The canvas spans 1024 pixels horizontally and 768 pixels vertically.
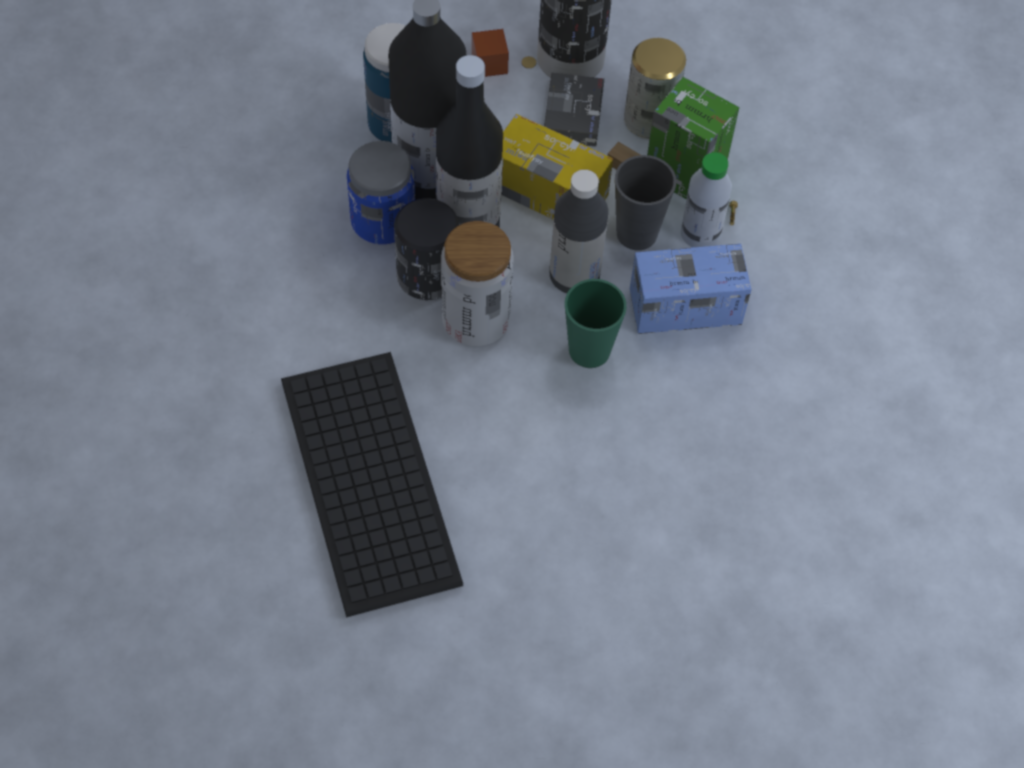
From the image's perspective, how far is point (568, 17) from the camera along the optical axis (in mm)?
2120

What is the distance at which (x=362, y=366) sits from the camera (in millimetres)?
1989

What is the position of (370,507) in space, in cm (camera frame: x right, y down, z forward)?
(-15.5, 13.5, 190.0)

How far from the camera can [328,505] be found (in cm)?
190.0

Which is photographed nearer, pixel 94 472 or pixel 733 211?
pixel 94 472

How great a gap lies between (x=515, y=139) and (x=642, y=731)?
725 mm

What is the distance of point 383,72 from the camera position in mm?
2052

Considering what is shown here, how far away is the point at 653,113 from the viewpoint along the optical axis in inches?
84.18

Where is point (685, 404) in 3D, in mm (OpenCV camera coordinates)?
(199, 24, 1996)

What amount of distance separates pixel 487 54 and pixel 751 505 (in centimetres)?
67.9

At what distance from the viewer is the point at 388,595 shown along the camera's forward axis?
1.852 meters

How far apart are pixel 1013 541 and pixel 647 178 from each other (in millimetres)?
592

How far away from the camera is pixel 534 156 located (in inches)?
81.62

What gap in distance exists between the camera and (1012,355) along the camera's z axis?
204.2 centimetres

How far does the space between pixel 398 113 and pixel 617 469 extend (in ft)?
1.567

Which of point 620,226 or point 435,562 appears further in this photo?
point 620,226
